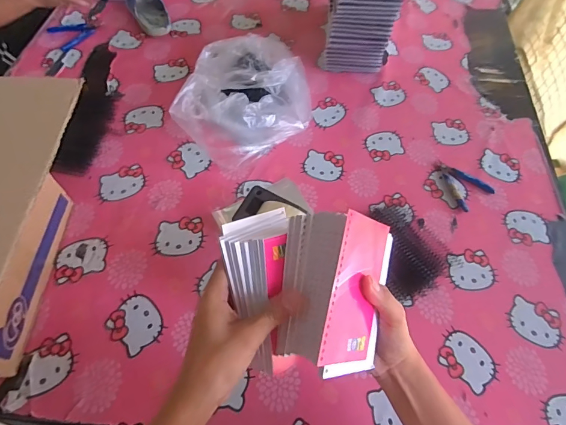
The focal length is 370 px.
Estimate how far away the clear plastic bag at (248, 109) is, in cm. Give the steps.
Edge pixels: (197, 144), (291, 52)
True size parallel to the image plane ≈ 27.8 cm
Size in pixels = √((291 − 197)² + (144 − 52)²) = 132 px
Distance from the camera = focal length × true size / size in pixels = 370 × 27.8 / 132 = 77.9 cm
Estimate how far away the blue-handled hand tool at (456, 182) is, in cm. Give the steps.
Edge pixels: (436, 165), (468, 211)
True size parallel to the image plane ≈ 11.0 cm
Size in pixels = √((468 − 436)² + (211 − 165)²) = 56 px
Distance from the camera = focal length × true size / size in pixels = 370 × 11.0 / 56 = 72.7 cm
